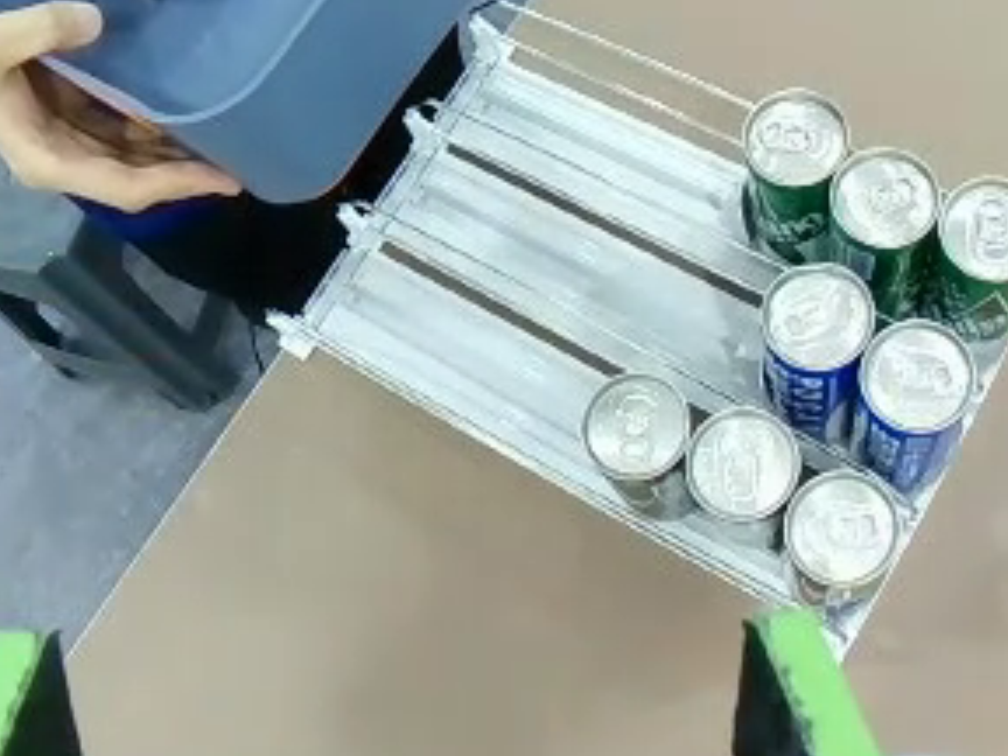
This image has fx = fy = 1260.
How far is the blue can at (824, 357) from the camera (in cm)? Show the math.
Physical size ≈ 4.3 cm
Opposite edges: (764, 357), (859, 357)
Size in the image = 859 − 764 = 95 px
Distance = focal length × physical size / size in the image = 1260 × 4.3 / 95 = 57.0 cm
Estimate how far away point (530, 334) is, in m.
0.732
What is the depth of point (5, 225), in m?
1.502
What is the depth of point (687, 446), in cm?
55.5
